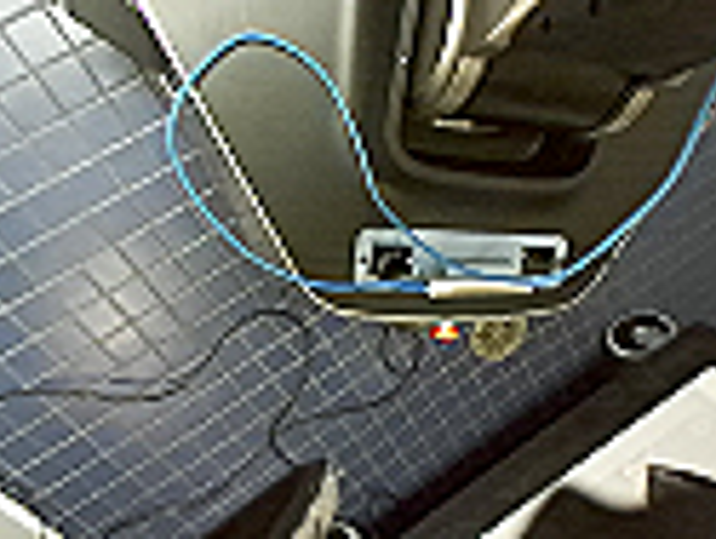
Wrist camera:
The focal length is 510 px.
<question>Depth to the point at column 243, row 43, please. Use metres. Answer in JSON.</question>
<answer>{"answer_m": 0.356}</answer>
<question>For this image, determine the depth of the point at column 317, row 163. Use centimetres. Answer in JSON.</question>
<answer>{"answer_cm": 39.5}</answer>
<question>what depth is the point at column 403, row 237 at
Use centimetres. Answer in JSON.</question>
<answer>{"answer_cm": 43.3}</answer>
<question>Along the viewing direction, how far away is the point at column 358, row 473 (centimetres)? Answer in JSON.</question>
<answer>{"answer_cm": 96.1}</answer>
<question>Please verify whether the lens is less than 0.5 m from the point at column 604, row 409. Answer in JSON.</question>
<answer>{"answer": false}</answer>
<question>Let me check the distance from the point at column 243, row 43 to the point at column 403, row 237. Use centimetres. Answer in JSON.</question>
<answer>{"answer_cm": 18.8}</answer>
